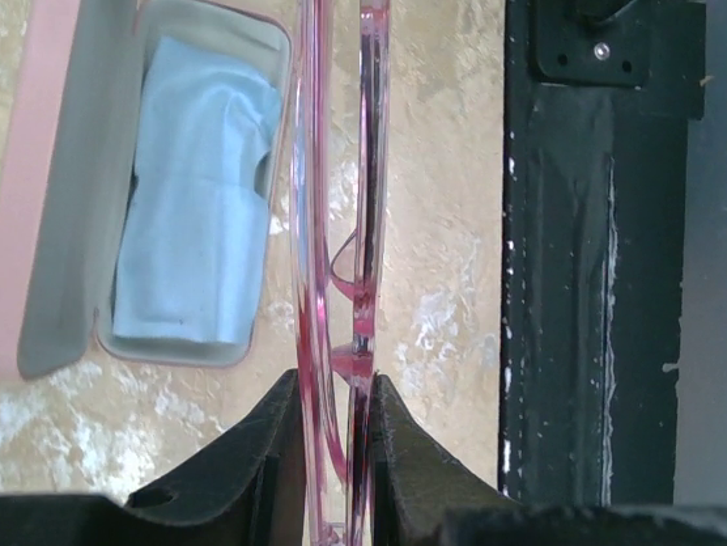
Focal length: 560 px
Input: Camera-to-spot at (411, 448) range? Roughly is fine.
Output: about 9 centimeters
Input: Which is closer to where the photo was taken from, the spot at (260, 455) or the spot at (481, 280)?
Output: the spot at (260, 455)
Input: distance from camera to the spot at (645, 379)? Roughly is fine.
Output: about 32 centimeters
Input: what is distance of the spot at (254, 274) to the camera
Roughly is fine.
Output: about 27 centimeters
Input: How far into the scene is the spot at (236, 305), counting from the camera? Roughly is fine.
Output: about 26 centimeters
